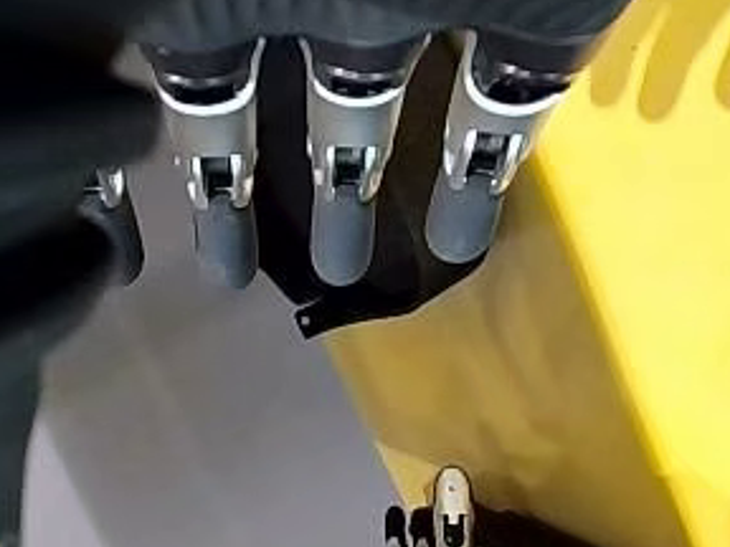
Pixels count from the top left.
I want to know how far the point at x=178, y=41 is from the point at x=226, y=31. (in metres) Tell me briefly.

distance from the point at x=178, y=41 to the point at x=226, y=31 is roughly 0.007 m

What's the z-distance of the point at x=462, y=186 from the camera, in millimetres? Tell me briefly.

The point at x=462, y=186 sits 165 mm from the camera.

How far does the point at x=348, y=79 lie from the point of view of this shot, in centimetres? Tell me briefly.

From the lens, the point at x=348, y=79 is about 14.5 cm away.

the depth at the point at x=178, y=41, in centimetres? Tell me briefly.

Relative to the camera, the point at x=178, y=41 sits at a depth of 8.9 cm.

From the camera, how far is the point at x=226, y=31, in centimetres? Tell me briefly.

The camera is separated from the point at x=226, y=31 by 8.5 cm.

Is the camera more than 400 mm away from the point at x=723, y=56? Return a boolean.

false

